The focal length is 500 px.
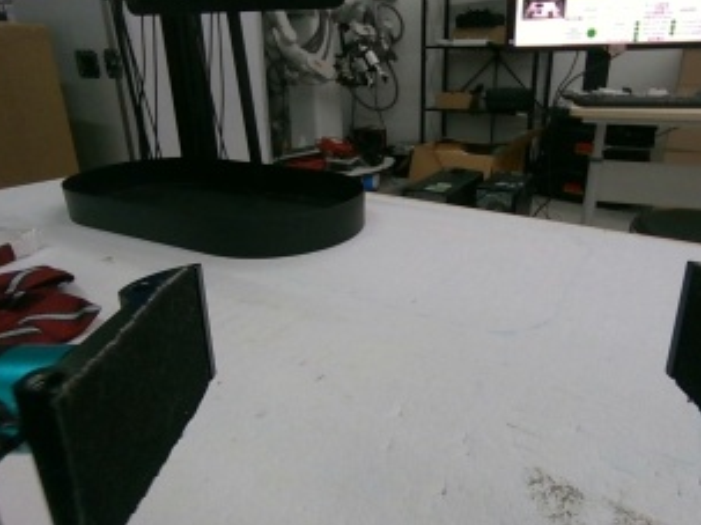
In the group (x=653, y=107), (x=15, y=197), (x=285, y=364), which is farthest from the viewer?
(x=653, y=107)

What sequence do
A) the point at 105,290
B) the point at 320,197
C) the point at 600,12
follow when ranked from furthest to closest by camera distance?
the point at 600,12 → the point at 320,197 → the point at 105,290

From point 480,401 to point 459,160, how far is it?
2.532 m

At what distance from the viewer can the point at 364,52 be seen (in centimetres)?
303.2

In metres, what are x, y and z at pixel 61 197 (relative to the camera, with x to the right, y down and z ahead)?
(-0.296, -0.067, 0.537)

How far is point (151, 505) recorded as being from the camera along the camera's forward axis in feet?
0.548

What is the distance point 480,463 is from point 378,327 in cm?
10.4

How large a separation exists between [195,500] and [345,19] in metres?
3.228

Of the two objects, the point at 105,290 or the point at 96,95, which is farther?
the point at 96,95

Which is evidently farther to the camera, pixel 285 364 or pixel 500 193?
pixel 500 193

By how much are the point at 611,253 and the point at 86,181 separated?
488mm

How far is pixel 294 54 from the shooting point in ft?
9.310

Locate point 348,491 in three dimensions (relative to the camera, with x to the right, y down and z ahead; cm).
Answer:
(0.0, 7.7, 16.8)

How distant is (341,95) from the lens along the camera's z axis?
3.381m

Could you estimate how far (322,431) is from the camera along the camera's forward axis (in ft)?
0.641

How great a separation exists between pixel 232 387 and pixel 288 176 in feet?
1.044

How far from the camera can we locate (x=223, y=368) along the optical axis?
0.781 ft

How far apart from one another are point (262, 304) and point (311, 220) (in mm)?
89

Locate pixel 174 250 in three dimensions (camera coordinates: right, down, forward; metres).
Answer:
(-0.131, -0.009, 0.387)

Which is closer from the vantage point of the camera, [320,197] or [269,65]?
[320,197]

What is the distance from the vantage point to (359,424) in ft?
0.650

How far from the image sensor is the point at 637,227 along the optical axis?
107.8 centimetres

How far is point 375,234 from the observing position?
405 mm
